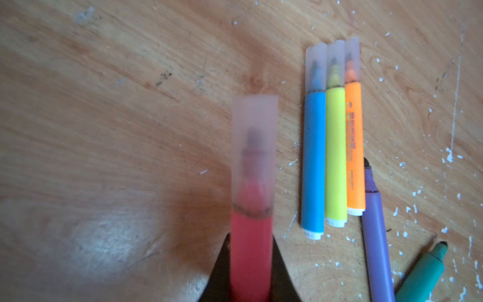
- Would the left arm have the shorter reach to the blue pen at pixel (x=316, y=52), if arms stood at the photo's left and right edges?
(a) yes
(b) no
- (b)
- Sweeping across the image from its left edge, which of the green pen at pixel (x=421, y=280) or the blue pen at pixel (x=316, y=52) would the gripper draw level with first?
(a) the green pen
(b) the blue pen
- (b)
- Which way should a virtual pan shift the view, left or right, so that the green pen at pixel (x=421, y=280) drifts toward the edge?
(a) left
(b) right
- (a)
